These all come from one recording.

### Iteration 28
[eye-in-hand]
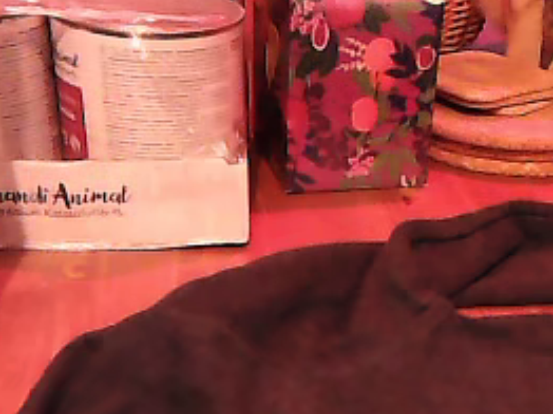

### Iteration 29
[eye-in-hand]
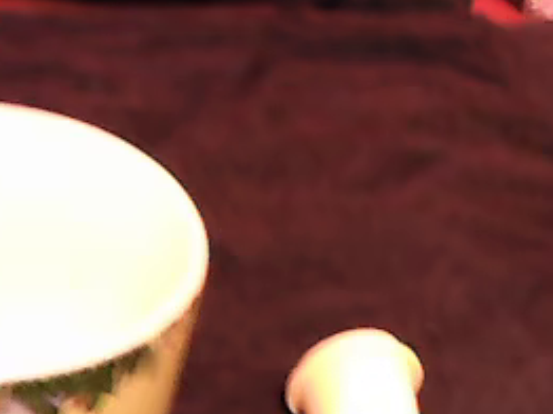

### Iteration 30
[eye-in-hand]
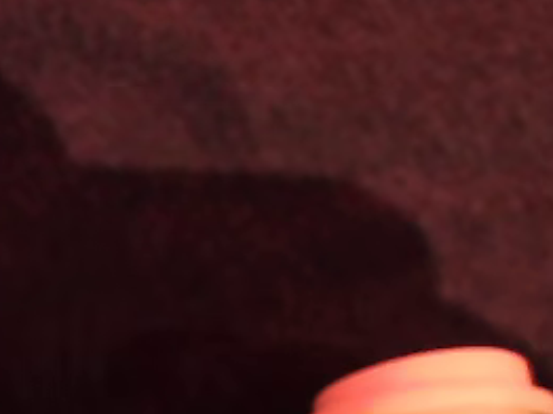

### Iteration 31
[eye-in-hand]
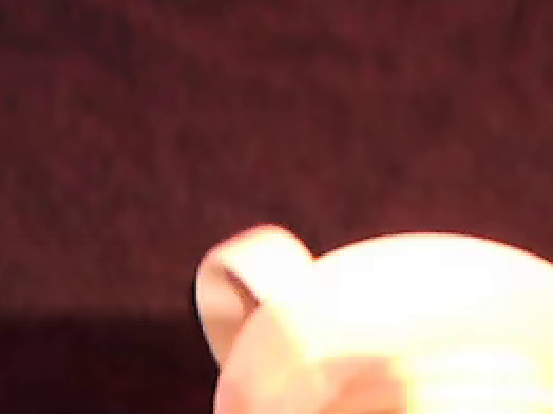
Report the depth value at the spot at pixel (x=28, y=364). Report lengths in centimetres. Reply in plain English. In this image, the depth of the spot at pixel (x=28, y=364) is roughly 25.1cm.
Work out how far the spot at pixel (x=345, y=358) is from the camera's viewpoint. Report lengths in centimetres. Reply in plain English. The range from the camera to the spot at pixel (x=345, y=358) is 18.3cm.
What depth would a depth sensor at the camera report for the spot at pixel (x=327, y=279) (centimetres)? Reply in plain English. The estimated depth of the spot at pixel (x=327, y=279) from the camera is 17.9cm.
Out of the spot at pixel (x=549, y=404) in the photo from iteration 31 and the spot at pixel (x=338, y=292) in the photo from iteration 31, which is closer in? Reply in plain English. Of the spot at pixel (x=549, y=404) in the photo from iteration 31 and the spot at pixel (x=338, y=292) in the photo from iteration 31, the lower depth value goes to the spot at pixel (x=549, y=404) in the photo from iteration 31.
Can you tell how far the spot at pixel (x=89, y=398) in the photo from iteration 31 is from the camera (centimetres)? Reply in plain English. The photo places the spot at pixel (x=89, y=398) in the photo from iteration 31 at a depth of 24.4cm.
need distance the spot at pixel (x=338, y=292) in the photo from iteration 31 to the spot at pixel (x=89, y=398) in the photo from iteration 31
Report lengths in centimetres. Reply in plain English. The straight-line distance between the spot at pixel (x=338, y=292) in the photo from iteration 31 and the spot at pixel (x=89, y=398) in the photo from iteration 31 is 9.3cm.
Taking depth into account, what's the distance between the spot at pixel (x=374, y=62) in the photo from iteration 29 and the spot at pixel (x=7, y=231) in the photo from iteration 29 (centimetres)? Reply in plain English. Going straight from the spot at pixel (x=374, y=62) in the photo from iteration 29 to the spot at pixel (x=7, y=231) in the photo from iteration 29 covers 25.9cm.
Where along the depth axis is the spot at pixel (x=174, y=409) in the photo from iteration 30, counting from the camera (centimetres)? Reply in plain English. The distance between the lens and the spot at pixel (x=174, y=409) in the photo from iteration 30 is 14.1cm.
